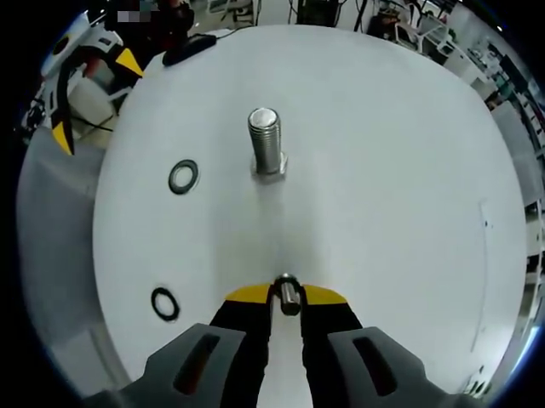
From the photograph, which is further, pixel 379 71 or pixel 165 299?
pixel 379 71

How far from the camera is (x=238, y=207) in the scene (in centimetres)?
14.6

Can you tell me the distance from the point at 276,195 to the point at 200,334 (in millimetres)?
117

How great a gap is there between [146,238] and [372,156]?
0.773 feet

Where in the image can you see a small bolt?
[289, 294]

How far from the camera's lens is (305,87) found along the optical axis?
0.18m

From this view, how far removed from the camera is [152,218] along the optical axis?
5.69 inches

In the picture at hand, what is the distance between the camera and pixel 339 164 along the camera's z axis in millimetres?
155

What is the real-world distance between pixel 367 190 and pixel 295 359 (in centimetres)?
16.5

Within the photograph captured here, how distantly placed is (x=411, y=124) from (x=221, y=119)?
234 millimetres

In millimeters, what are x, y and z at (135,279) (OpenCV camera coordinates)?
(-145, 73, 130)

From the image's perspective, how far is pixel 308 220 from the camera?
14.3cm

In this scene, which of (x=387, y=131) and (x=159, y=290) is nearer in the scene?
(x=159, y=290)

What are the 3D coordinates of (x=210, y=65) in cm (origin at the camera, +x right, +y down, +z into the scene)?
(-10.4, -21.8, 19.6)

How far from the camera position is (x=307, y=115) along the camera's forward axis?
168 mm

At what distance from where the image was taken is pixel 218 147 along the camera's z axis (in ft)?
0.52

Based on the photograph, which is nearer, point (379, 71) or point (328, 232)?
point (328, 232)

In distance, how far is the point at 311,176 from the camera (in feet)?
0.50
